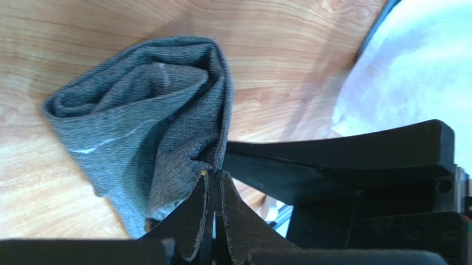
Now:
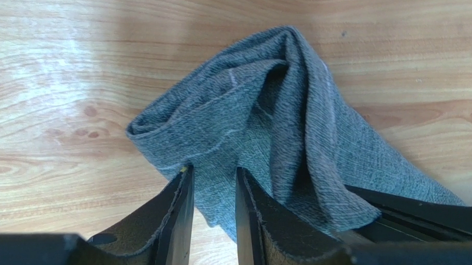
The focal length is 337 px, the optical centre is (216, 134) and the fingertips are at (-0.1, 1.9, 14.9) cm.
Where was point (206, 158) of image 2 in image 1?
[122, 141]
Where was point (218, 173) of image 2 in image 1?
[125, 153]
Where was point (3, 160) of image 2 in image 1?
out of view
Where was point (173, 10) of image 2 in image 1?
out of view
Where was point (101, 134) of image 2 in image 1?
out of view
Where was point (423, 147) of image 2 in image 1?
[235, 119]
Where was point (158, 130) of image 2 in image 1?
[93, 116]
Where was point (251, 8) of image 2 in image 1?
[163, 7]
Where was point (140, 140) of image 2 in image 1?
[68, 124]
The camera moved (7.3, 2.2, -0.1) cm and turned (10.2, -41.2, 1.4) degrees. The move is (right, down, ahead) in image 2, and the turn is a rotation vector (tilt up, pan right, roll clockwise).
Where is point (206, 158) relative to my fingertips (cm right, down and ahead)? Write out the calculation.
In image 1: (122, 141)
Lens distortion: small
Corrected for the turn = (122, 141) rotated by (-10.2, 41.2, -1.4) degrees = (380, 207)
Shift in x = 380 - 206 = 174 px
Pixels from centre = 380 - 216 = 164 px
Depth = (focal length * move right - pixels from centre * move ahead) / shift = (337 * 7.3 - 164 * (-0.1)) / 174 = (2460.1 - (-16.4)) / 174 = 2476.5 / 174 = 14.2 cm
Right of the camera = (x - centre x) * depth / focal length = (206 - 216) * 14.2 / 337 = -0.4 cm
Down from the camera = (y - centre y) * depth / focal length = (158 - 134) * 14.2 / 337 = 1.0 cm
From the fingertips = (right, down, depth) - fingertips = (-0.4, 1.0, 14.2) - (-0.1, 1.9, 14.9) = (-0.3, -0.9, -0.7) cm
Between the fingers? maybe
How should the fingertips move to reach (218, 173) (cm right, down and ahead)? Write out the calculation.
In image 1: (125, 153)
Lens distortion: small
Corrected for the turn = (125, 153) rotated by (-10.2, 41.2, -1.4) degrees = (384, 220)
Shift in x = 384 - 218 = 166 px
Pixels from centre = 384 - 216 = 168 px
Depth = (focal length * move right - pixels from centre * move ahead) / shift = (337 * 7.3 - 168 * (-0.1)) / 166 = (2460.1 - (-16.8)) / 166 = 2476.9 / 166 = 14.9 cm
Right of the camera = (x - centre x) * depth / focal length = (218 - 216) * 14.9 / 337 = 0.1 cm
Down from the camera = (y - centre y) * depth / focal length = (173 - 134) * 14.9 / 337 = 1.7 cm
From the fingertips = (right, down, depth) - fingertips = (0.1, 1.7, 14.9) - (-0.1, 1.9, 14.9) = (0.2, -0.2, 0.0) cm
Between the fingers? yes
